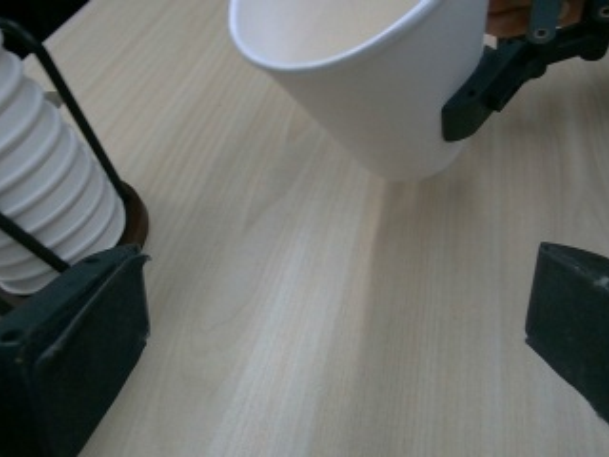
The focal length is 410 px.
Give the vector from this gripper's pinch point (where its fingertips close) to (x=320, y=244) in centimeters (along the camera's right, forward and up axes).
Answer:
(0.0, 13.3, -0.2)

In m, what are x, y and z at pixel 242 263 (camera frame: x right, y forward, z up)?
(-0.037, 0.246, -0.021)

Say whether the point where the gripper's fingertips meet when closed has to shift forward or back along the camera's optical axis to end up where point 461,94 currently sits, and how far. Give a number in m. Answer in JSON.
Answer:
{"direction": "forward", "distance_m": 0.045}

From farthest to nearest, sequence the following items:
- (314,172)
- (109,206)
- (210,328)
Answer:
(314,172), (109,206), (210,328)

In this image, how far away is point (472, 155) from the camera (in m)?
0.274

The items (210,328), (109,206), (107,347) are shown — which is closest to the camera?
(107,347)

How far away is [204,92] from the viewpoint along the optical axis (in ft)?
1.186

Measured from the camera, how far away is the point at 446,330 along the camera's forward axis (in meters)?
0.204

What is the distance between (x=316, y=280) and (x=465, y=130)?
0.111 metres

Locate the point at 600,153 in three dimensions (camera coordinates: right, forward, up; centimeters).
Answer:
(18.7, 26.0, 4.8)

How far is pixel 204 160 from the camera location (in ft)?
1.006

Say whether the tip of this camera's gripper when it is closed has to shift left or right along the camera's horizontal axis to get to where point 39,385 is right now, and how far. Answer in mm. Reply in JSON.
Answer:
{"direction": "left", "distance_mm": 47}

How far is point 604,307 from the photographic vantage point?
0.071 m

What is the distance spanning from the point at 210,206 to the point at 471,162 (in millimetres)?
174

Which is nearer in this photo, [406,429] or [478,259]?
[406,429]

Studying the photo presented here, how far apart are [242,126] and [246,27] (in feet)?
0.555

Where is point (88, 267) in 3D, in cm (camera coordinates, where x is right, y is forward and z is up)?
(-4.1, 7.8, -0.7)

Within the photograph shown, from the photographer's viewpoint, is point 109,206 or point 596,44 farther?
point 109,206

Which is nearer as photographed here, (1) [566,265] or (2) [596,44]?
(1) [566,265]

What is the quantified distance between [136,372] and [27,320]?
0.169 metres

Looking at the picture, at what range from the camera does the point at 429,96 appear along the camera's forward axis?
15.3 cm

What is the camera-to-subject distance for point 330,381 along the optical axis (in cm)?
19.7

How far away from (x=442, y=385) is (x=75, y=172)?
212 mm

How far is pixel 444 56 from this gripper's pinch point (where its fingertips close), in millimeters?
82

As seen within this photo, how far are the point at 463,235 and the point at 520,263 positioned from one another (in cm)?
3.3

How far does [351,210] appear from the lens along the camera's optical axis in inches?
10.19

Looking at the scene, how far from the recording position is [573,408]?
0.579ft
